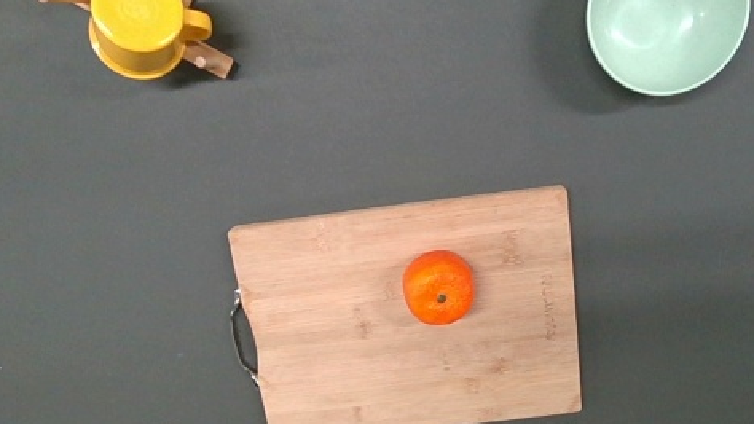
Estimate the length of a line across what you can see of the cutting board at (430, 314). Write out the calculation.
True span ~ 32.3 cm
Edges: (254, 335), (573, 298)
Apparent span = sqrt((573 - 254)**2 + (335 - 298)**2) = 321 px
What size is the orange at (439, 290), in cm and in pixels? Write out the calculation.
True span ~ 6.7 cm
Edges: (439, 251), (439, 324)
Apparent span = 324 - 251 = 73 px
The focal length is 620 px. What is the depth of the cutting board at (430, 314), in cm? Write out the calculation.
Distance from the camera = focal length * true span / apparent span = 620 * 32.3 / 321 = 62.4 cm
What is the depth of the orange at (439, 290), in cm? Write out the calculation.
Distance from the camera = focal length * true span / apparent span = 620 * 6.7 / 73 = 56.9 cm
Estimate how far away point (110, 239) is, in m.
0.618
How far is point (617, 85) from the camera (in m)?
0.573
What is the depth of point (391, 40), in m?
0.568
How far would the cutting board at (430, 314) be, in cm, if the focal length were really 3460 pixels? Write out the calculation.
Distance from the camera = focal length * true span / apparent span = 3460 * 32.3 / 321 = 348.2 cm
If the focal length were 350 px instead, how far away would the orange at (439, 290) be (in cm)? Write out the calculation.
Distance from the camera = focal length * true span / apparent span = 350 * 6.7 / 73 = 32.1 cm
